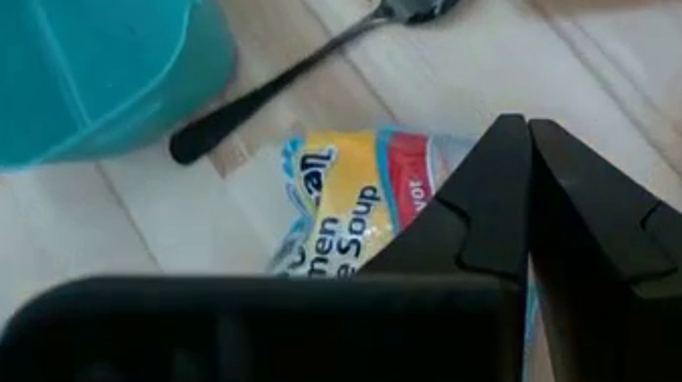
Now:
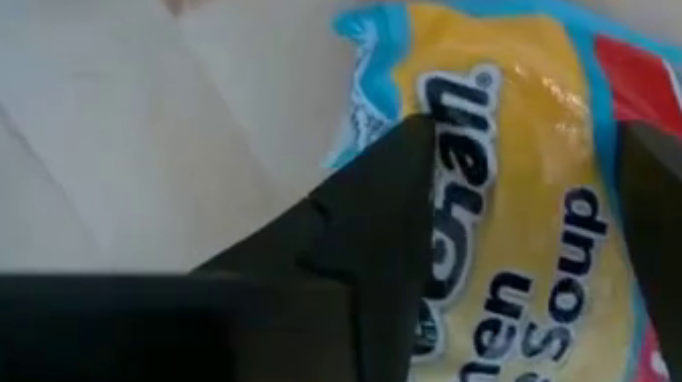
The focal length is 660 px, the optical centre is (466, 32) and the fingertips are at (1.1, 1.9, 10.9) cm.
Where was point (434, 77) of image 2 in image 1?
[306, 154]
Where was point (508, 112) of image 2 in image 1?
[339, 162]
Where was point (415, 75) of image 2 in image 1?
[300, 155]
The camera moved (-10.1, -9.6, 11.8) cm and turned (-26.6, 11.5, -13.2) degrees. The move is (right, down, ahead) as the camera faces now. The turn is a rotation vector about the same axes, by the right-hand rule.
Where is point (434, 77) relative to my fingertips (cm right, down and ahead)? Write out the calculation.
In image 1: (306, 154)
Lens distortion: small
With the camera's turn undone = (306, 154) rotated by (26.6, -11.5, 13.2) degrees = (157, -222)
Disparity in y = -222 - 77 = -299 px
Pixels from centre = -222 - 32 = -254 px
Depth = (focal length * move down - pixels from centre * move ahead) / disparity = (660 * (-9.6) - (-254) * 11.8) / (-299) = (-6336 - (-2997.2)) / (-299) = -3338.8 / (-299) = 11.2 cm
Right of the camera = (x - centre x) * depth / focal length = (434 - 466) * 11.2 / 660 = -0.5 cm
Down from the camera = (y - centre y) * depth / focal length = (77 - 32) * 11.2 / 660 = 0.8 cm
From the fingertips = (right, down, depth) - fingertips = (-0.5, 0.8, 11.2) - (1.1, 1.9, 10.9) = (-1.6, -1.1, 0.3) cm
Between the fingers? maybe
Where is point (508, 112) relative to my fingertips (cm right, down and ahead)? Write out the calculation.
In image 1: (339, 162)
Lens distortion: small
With the camera's turn undone = (339, 162) rotated by (26.6, -11.5, 13.2) degrees = (195, -204)
Disparity in y = -204 - 112 = -316 px
Pixels from centre = -204 - 32 = -236 px
Depth = (focal length * move down - pixels from centre * move ahead) / disparity = (660 * (-9.6) - (-236) * 11.8) / (-316) = (-6336 - (-2784.8)) / (-316) = -3551.2 / (-316) = 11.2 cm
Right of the camera = (x - centre x) * depth / focal length = (508 - 466) * 11.2 / 660 = 0.7 cm
Down from the camera = (y - centre y) * depth / focal length = (112 - 32) * 11.2 / 660 = 1.4 cm
From the fingertips = (right, down, depth) - fingertips = (0.7, 1.4, 11.2) - (1.1, 1.9, 10.9) = (-0.4, -0.5, 0.3) cm
Between the fingers? maybe
